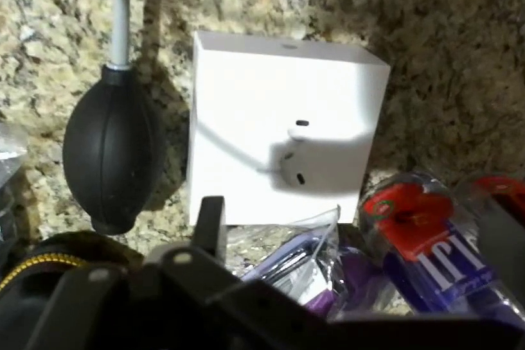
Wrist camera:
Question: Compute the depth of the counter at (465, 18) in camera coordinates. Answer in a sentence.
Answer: Seen from the camera, the counter at (465, 18) lies at a depth of 29.8 cm.

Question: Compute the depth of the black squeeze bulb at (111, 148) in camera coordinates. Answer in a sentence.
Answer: Seen from the camera, the black squeeze bulb at (111, 148) lies at a depth of 23.8 cm.

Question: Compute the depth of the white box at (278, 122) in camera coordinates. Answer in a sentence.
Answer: Seen from the camera, the white box at (278, 122) lies at a depth of 24.9 cm.

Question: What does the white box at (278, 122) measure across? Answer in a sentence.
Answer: A gripper closing on the white box at (278, 122) needs an opening of about 10.3 cm.

